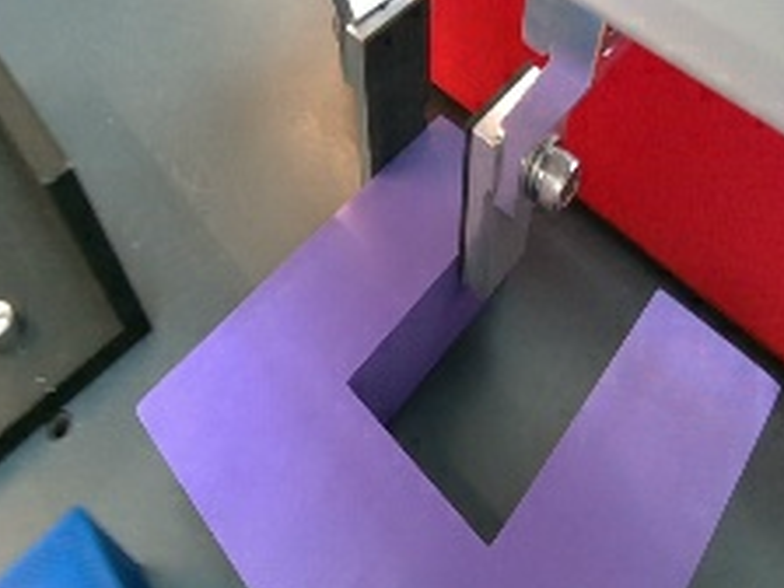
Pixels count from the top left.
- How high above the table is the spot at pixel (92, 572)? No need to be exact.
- 30 mm
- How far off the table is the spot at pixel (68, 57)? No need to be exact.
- 0 mm
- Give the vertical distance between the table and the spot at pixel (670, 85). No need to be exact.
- 45 mm
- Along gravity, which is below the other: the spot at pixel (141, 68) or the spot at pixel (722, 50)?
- the spot at pixel (141, 68)
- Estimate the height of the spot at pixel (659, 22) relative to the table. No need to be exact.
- 94 mm
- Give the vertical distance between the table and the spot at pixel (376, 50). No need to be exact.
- 51 mm
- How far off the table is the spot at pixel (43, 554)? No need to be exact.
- 30 mm
